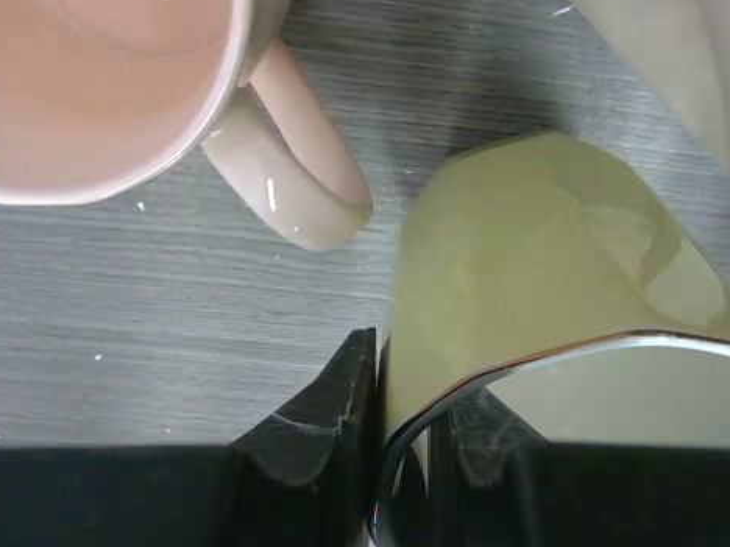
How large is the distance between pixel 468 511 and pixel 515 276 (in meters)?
0.061

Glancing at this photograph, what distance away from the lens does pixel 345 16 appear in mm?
180

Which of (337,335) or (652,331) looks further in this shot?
(337,335)

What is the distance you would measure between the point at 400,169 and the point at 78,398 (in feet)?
0.552

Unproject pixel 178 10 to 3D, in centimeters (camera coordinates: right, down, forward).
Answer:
(-5.3, -7.5, 17.7)

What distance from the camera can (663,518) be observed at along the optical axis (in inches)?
1.22

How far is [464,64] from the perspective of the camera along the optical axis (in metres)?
0.185

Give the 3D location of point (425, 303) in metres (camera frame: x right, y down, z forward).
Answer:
(0.012, 0.006, 0.117)

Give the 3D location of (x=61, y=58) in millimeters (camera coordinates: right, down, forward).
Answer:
(-78, -56, 162)

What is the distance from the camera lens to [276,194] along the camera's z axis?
125mm

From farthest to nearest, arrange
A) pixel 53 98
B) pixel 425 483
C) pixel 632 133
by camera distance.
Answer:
1. pixel 632 133
2. pixel 53 98
3. pixel 425 483

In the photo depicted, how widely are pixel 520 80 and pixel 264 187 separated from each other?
0.335 ft

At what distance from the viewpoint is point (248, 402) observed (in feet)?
0.856

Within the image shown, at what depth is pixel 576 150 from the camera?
15.0cm

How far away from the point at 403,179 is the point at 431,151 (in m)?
0.014

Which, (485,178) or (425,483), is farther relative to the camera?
(485,178)

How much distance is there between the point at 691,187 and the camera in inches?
8.01

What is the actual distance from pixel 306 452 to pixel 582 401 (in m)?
0.102

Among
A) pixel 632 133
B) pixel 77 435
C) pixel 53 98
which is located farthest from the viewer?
pixel 77 435

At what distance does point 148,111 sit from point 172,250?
0.298 ft

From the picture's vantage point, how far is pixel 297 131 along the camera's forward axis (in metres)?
0.143

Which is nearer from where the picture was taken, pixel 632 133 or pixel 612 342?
pixel 612 342

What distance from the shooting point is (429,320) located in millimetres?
111
